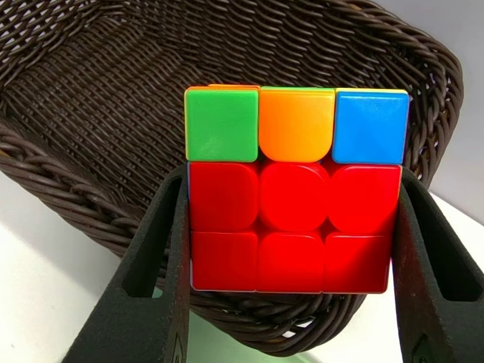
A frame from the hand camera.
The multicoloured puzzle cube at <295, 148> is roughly 0.060 m across.
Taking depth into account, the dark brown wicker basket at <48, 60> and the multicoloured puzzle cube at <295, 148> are 0.254 m apart.
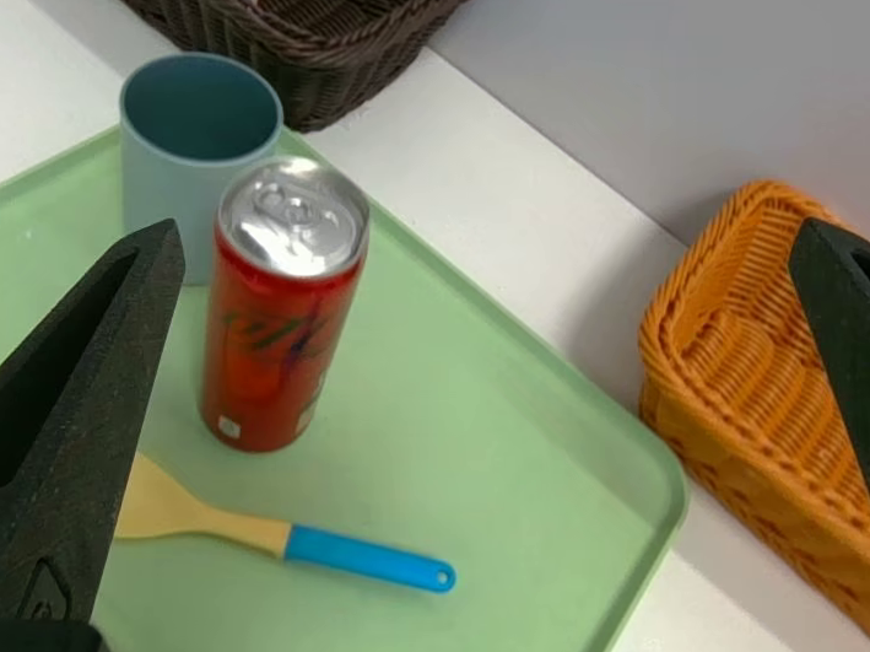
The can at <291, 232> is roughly 0.052 m across.
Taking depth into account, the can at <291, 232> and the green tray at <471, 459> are 0.188 m apart.
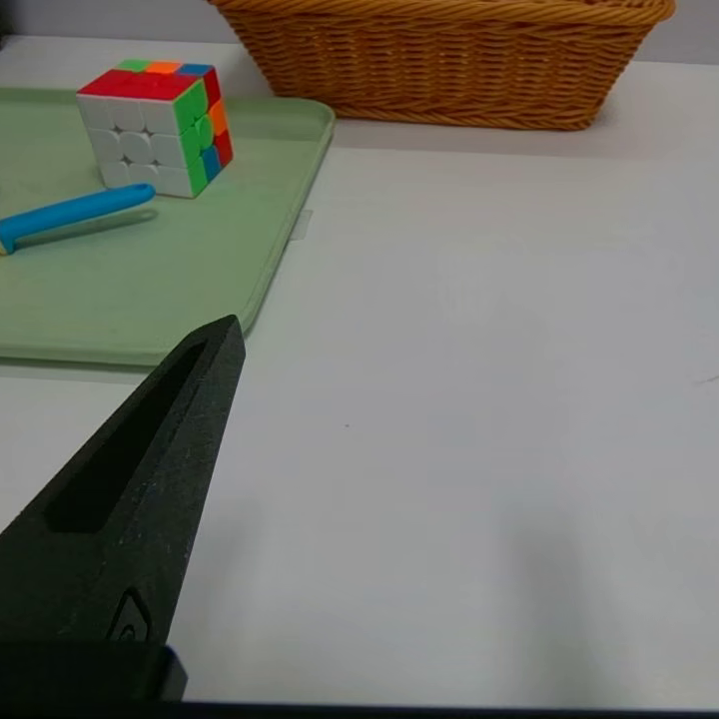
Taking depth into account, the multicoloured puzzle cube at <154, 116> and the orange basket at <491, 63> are 0.206 m apart.
